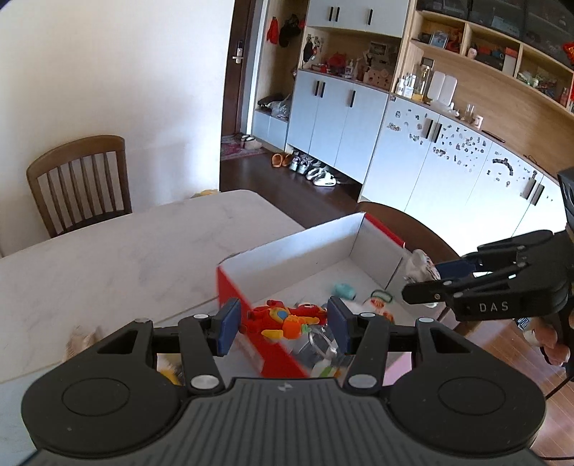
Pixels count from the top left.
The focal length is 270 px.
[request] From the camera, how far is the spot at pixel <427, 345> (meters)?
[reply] 0.073
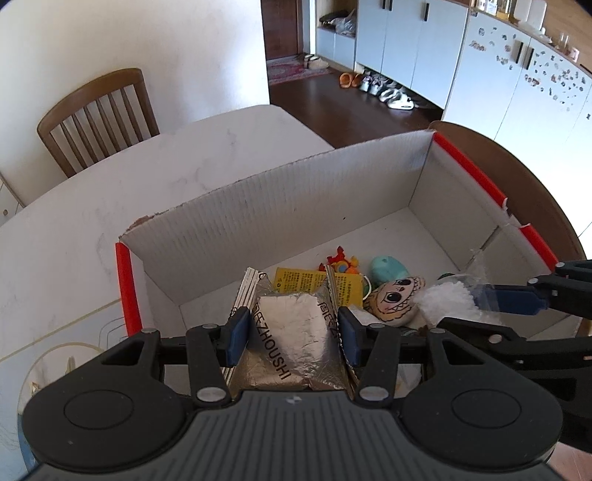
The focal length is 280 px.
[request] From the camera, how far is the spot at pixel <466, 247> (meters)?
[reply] 0.236
